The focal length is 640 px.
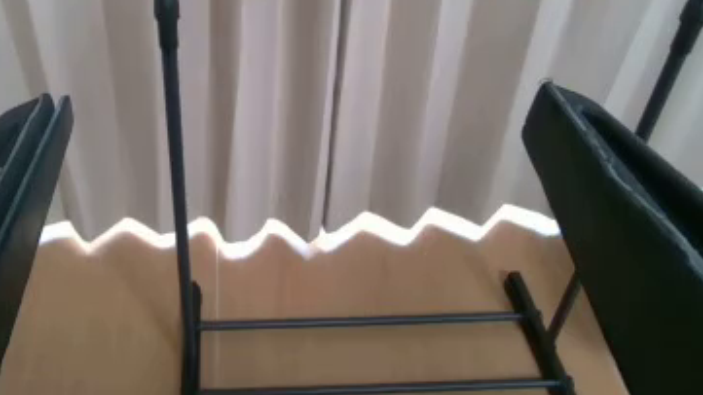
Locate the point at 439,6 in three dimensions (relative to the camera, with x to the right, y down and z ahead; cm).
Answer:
(16.8, -37.6, 126.0)

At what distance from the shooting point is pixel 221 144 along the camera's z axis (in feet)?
4.607

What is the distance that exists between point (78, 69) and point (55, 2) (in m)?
0.151

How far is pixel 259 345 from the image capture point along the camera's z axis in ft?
4.579

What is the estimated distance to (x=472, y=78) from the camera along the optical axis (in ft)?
4.719

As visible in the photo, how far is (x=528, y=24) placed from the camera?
4.343ft

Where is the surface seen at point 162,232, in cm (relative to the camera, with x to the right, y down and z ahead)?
(-47.7, 8.9, 156.2)

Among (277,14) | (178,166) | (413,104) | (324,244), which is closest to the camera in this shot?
(178,166)

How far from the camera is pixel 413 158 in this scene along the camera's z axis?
1516 millimetres

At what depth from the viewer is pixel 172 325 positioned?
1404mm

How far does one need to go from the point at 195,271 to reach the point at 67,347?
0.340 meters

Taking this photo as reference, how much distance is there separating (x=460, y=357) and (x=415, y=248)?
317 mm

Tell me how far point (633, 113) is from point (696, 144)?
0.666ft

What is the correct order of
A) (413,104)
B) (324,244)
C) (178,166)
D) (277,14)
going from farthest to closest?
(324,244), (413,104), (277,14), (178,166)

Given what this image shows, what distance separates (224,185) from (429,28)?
57.9 cm

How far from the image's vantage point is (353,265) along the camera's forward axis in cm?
159.9

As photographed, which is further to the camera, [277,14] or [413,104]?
[413,104]

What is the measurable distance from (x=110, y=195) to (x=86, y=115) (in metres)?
0.247

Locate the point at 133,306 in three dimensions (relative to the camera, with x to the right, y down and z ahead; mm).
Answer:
(-503, 252, 1431)

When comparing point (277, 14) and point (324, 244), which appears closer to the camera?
point (277, 14)

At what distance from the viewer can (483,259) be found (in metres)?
1.660

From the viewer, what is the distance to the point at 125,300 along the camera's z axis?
143.7cm
